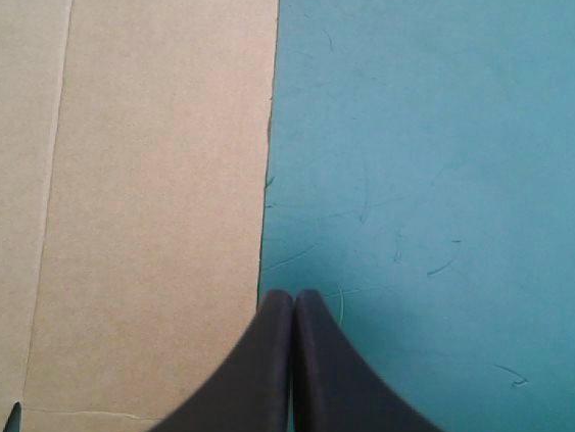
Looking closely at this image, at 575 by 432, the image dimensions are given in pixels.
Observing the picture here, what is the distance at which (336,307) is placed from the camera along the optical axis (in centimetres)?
21.8

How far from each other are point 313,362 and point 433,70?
0.575ft

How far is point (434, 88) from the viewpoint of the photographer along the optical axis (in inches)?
8.83

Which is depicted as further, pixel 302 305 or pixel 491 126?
pixel 491 126

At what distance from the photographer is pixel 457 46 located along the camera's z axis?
0.741 feet

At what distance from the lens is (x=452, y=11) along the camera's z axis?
228 millimetres

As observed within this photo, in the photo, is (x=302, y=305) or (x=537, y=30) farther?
(x=537, y=30)

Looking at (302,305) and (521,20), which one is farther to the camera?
(521,20)

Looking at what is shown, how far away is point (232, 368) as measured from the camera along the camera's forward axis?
85 millimetres

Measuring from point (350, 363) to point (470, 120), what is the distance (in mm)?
167

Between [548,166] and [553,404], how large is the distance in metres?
0.099

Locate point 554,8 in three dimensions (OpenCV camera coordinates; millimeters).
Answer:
(121, -94, 227)

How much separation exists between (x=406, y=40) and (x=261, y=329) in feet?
0.571

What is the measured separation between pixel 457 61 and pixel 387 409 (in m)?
0.190

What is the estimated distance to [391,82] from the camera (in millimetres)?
225

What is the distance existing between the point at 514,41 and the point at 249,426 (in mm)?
218

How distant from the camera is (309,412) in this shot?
0.076 m

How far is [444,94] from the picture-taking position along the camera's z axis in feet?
0.735

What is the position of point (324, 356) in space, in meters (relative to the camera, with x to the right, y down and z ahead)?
(0.006, 0.024, 0.089)

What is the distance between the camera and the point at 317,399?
0.250ft

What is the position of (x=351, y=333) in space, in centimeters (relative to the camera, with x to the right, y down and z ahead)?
(2.7, 5.0, 21.8)
